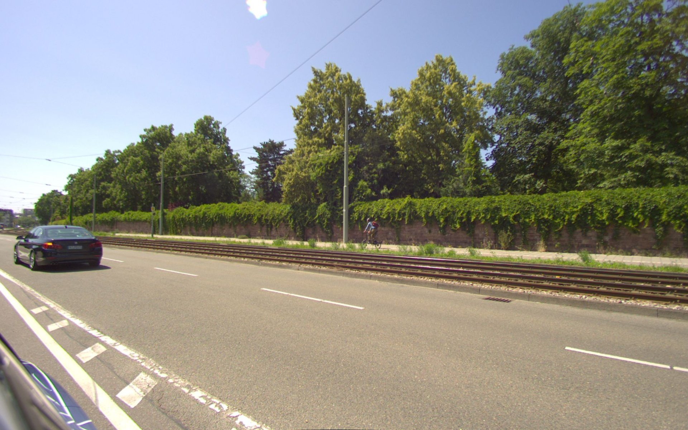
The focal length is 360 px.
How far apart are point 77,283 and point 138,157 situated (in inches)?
2499

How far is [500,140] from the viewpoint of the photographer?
1101 inches

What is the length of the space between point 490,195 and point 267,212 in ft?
63.7

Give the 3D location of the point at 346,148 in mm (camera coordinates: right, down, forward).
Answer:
(591, -4683, 26178)

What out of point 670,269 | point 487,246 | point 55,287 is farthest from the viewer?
point 487,246

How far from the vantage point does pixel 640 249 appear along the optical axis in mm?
15693

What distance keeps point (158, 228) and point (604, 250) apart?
156ft

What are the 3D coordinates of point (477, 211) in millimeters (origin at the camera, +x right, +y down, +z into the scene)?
(7791, -94, 20067)

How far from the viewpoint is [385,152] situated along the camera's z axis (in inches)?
1142

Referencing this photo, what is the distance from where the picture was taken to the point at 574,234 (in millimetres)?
17360

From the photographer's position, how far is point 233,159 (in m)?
57.4

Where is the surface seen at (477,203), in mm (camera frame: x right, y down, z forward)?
(7812, -548, 20180)

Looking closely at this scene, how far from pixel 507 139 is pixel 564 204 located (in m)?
10.3

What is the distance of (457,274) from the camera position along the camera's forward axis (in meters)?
10.0

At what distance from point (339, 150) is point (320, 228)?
20.4 ft

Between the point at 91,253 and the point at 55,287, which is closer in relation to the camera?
the point at 55,287

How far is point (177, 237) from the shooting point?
3723cm

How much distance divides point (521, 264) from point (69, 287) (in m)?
13.6

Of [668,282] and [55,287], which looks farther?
[668,282]

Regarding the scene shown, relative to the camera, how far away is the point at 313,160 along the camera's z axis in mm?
28435

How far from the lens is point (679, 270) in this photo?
35.8 feet

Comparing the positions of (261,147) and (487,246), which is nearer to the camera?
(487,246)

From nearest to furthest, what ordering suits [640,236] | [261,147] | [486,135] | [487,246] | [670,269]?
1. [670,269]
2. [640,236]
3. [487,246]
4. [486,135]
5. [261,147]
